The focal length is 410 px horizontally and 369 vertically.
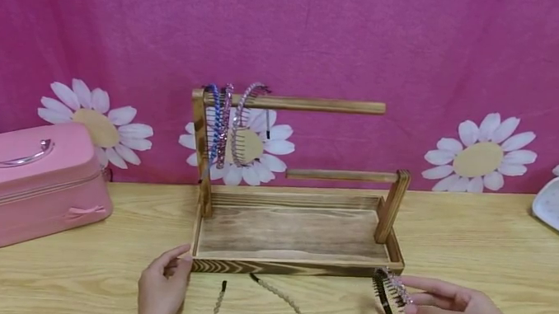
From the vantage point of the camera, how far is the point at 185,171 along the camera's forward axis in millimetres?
706

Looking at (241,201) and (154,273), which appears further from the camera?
(241,201)

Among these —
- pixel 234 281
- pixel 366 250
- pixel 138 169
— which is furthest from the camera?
pixel 138 169

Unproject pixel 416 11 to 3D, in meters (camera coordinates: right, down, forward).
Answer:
(0.171, -0.203, 0.545)

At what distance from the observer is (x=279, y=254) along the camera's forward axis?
61.1cm

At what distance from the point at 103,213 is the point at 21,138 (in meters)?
0.17

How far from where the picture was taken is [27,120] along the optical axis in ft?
2.06

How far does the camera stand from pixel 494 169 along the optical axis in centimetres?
72.8

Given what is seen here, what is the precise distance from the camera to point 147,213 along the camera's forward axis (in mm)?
663

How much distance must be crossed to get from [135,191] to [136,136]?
0.13 m

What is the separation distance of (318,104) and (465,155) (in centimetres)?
31.3

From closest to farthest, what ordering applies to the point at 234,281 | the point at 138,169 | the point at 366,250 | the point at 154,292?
the point at 154,292 → the point at 234,281 → the point at 366,250 → the point at 138,169

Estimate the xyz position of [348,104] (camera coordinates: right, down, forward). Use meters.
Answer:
(0.087, -0.074, 0.536)

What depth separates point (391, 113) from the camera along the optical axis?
654 mm

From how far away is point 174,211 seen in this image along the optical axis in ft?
2.20

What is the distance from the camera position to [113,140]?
64.1cm

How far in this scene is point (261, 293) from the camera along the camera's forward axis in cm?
55.4

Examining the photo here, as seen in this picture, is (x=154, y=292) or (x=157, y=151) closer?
(x=154, y=292)

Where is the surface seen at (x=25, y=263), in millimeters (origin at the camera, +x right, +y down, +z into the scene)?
(-363, 168, 558)

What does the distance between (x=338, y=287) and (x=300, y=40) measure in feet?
1.23

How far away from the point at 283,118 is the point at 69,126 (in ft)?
1.07

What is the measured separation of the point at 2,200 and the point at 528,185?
0.83 meters
